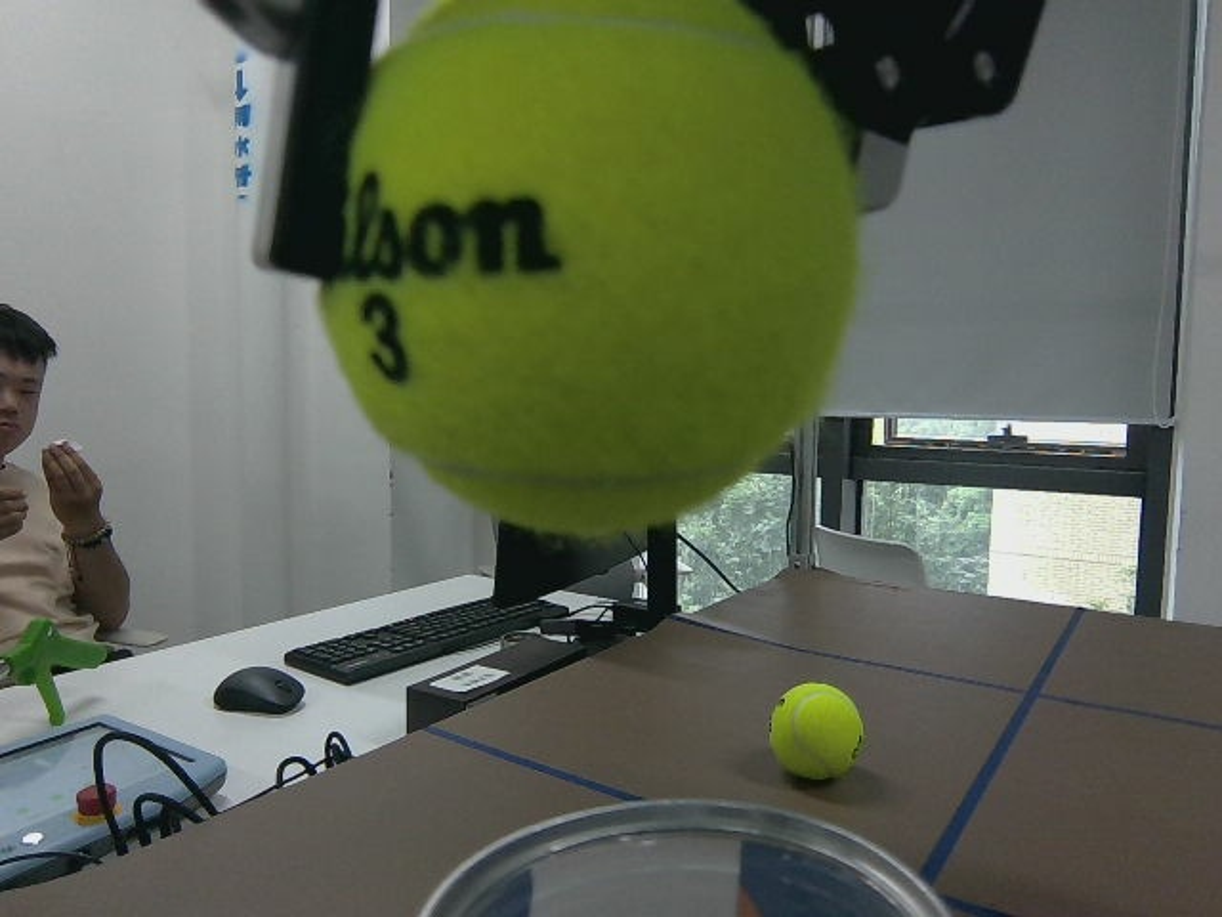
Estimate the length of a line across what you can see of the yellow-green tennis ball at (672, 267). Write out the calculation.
True span ≈ 5.5 cm
Edges: (342, 267), (854, 267)
Apparent span = 854 − 342 = 512 px
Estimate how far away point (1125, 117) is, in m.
2.255
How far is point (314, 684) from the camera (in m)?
1.122
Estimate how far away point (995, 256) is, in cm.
244.1
